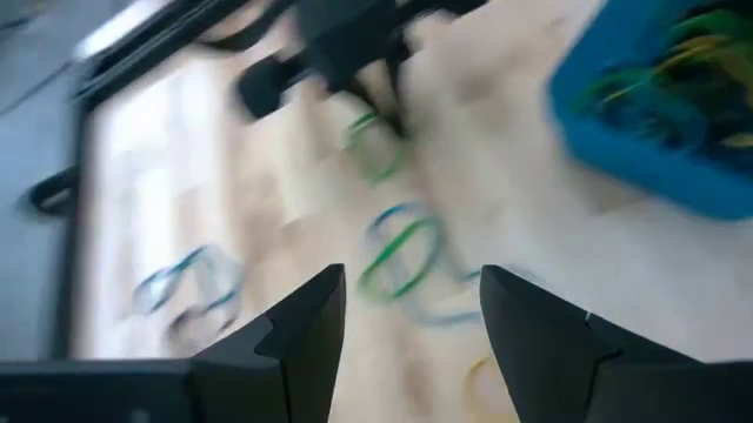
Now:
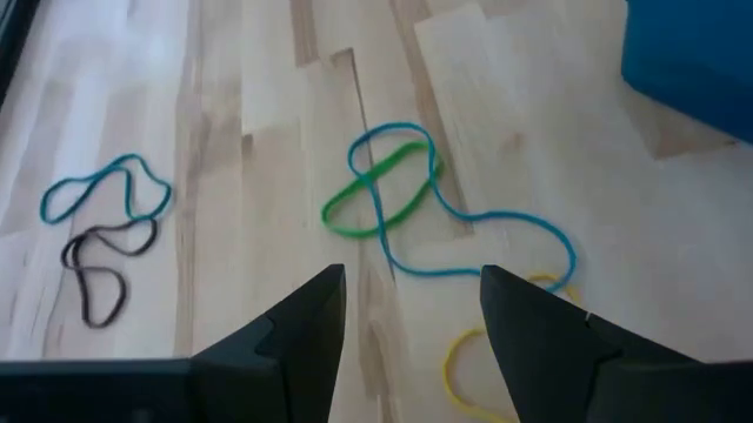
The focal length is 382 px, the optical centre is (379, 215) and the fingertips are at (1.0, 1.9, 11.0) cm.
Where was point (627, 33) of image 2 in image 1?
[566, 126]
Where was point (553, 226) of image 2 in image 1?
[533, 276]
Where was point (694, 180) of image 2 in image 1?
[627, 229]
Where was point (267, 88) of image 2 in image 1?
[297, 182]
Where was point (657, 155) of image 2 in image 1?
[599, 212]
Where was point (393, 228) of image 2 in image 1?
[411, 290]
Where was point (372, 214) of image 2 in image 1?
[394, 281]
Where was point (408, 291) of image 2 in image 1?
[429, 337]
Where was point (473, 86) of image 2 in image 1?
[457, 168]
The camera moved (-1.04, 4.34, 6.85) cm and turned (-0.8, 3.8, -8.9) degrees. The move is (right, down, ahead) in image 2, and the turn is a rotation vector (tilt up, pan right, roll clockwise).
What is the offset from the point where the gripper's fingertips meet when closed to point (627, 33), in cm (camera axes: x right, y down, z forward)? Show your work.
Same point in image 1: (566, 126)
Lens distortion: small
With the camera's turn undone = (566, 126) rotated by (0.8, -3.8, 8.9) degrees = (548, 150)
Shift in y = 150 - 33 = 117 px
Pixels from centre = 150 - 215 = -65 px
Depth = (focal length * move down - pixels from centre * move ahead) / shift = (382 * 4.34 - (-65) * 6.85) / 117 = (1657.88 - (-445.25)) / 117 = 2103.13 / 117 = 18.0 cm
Right of the camera ≈ 11.9 cm
Down from the camera ≈ -8.6 cm
Offset = (right, down, depth) - fingertips = (11.9, -8.6, 18.0) - (1.0, 1.9, 11.0) = (10.9, -10.5, 7.0) cm
Is that point where the fingertips would close? no
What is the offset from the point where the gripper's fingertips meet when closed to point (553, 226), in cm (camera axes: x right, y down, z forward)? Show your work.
Same point in image 1: (533, 276)
Lens distortion: small
With the camera's turn undone = (533, 276) rotated by (0.8, -3.8, 8.9) degrees = (494, 290)
Shift in y = 290 - 226 = 64 px
Pixels from centre = 290 - 215 = 75 px
Depth = (focal length * move down - pixels from centre * move ahead) / shift = (382 * 4.34 - 75 * 6.85) / 64 = (1657.88 - 513.75) / 64 = 1144.13 / 64 = 17.9 cm
Right of the camera = (x - centre x) * depth / focal length = (553 - 379) * 17.9 / 382 = 8.2 cm
Down from the camera = (y - centre y) * depth / focal length = (226 - 215) * 17.9 / 382 = 0.5 cm
Offset = (right, down, depth) - fingertips = (8.2, 0.5, 17.9) - (1.0, 1.9, 11.0) = (7.2, -1.4, 6.9) cm
Is that point where the fingertips would close? no
